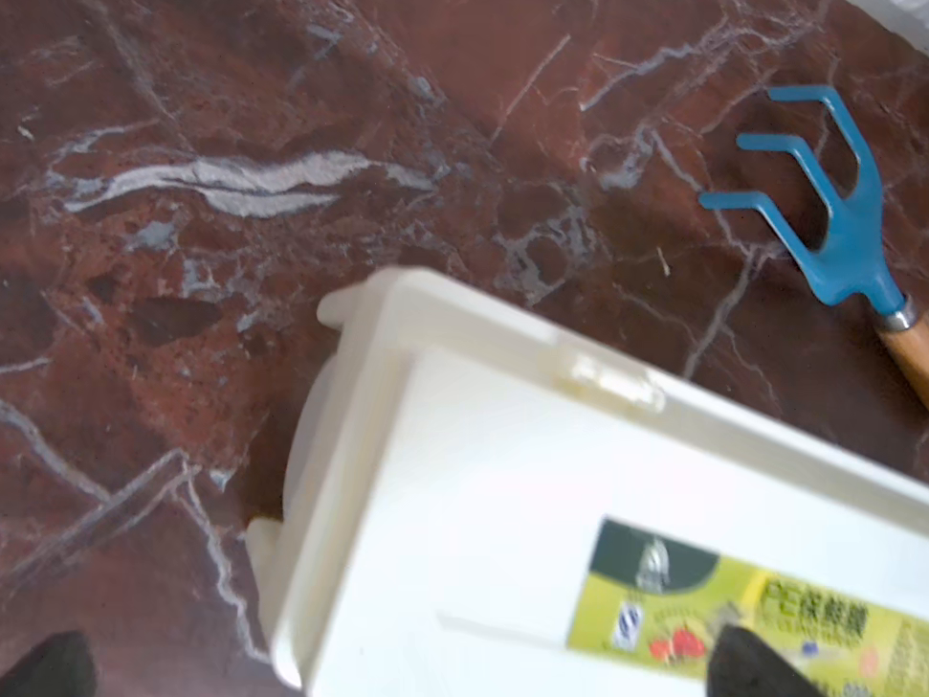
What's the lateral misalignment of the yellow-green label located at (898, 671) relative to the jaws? Something like 149 mm right.
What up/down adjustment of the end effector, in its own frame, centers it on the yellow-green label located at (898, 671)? It's 89 mm down in the gripper's frame.
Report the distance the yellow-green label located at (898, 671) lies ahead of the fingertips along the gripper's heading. Still 60 mm.
